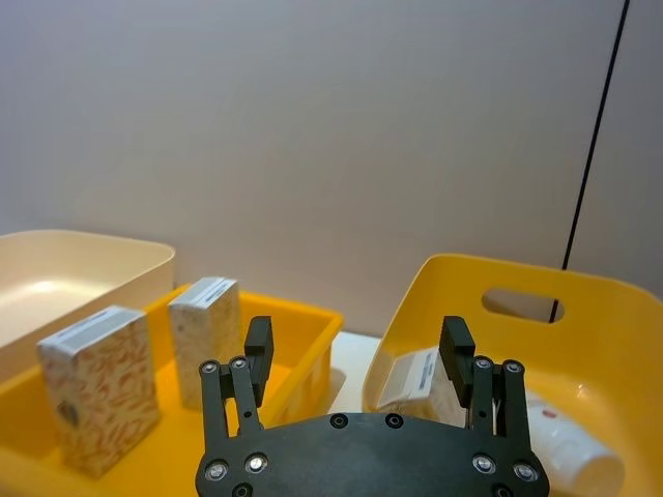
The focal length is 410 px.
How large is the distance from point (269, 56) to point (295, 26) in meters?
0.041

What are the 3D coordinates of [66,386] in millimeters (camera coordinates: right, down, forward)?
(-171, 89, 259)

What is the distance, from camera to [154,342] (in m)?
0.384

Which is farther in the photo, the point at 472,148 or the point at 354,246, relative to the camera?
the point at 354,246

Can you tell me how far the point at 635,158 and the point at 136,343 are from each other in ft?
1.509

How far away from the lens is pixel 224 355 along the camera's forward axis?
0.348 metres

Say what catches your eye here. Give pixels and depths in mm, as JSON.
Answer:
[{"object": "pale tube", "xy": [566, 443], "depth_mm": 277}]

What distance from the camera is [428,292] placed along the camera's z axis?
16.93 inches

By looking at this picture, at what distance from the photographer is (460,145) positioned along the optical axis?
0.412 metres

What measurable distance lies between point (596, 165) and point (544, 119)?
0.066 m

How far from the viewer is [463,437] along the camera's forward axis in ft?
0.380

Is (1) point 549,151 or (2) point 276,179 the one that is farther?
(2) point 276,179

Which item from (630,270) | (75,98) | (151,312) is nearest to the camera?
(151,312)

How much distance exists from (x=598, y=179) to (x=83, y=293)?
2.062ft

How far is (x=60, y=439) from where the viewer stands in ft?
0.918

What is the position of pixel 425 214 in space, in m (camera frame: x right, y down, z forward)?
(0.100, -0.036, 0.441)

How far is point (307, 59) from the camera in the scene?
1.394 ft

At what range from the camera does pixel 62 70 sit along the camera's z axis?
50.4cm
